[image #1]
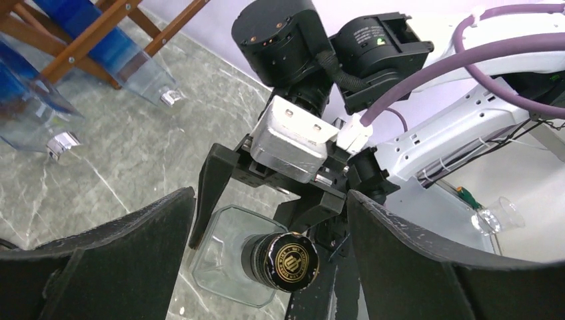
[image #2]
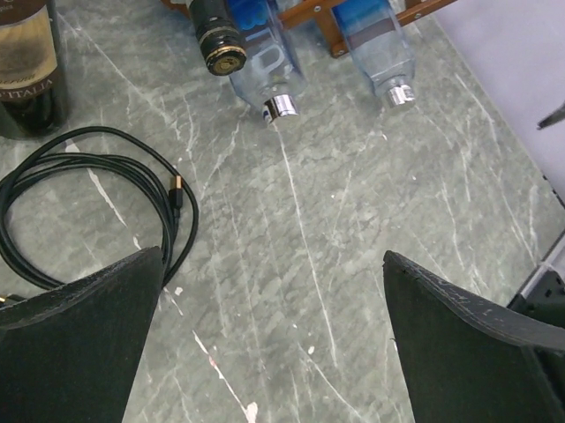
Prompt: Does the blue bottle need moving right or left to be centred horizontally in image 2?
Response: left

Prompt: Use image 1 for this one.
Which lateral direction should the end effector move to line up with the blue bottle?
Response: left

